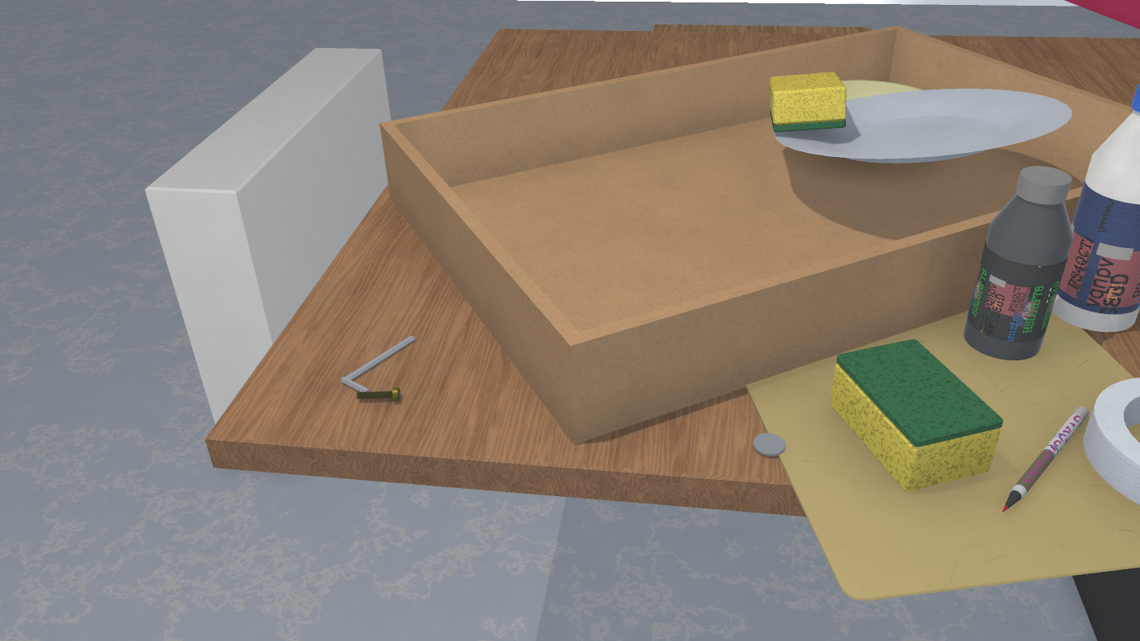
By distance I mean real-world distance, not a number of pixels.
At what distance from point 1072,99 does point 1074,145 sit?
1.67 inches

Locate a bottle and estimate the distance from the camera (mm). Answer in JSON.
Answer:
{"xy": [1021, 268], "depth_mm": 607}

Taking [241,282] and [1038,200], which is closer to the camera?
[1038,200]

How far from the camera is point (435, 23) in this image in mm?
4747

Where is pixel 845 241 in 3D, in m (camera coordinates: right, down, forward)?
(0.231, -0.067, 0.790)

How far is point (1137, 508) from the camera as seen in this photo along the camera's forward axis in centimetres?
52.4

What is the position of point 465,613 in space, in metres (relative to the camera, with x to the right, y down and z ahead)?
(-0.182, 0.511, 1.637)

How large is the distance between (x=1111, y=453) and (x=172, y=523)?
5.672 ft

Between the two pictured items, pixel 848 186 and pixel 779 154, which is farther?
pixel 779 154

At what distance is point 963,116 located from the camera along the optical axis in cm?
85.3

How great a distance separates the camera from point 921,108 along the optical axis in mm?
886

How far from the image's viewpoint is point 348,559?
1750 millimetres

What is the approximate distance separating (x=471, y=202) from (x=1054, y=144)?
1.834 ft

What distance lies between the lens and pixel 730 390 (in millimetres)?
624

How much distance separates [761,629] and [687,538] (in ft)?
0.77

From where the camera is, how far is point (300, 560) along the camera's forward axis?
68.89 inches

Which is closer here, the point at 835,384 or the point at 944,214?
the point at 835,384

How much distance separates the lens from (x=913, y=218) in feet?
2.69

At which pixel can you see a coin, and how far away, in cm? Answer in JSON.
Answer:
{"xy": [769, 444], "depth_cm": 57.5}
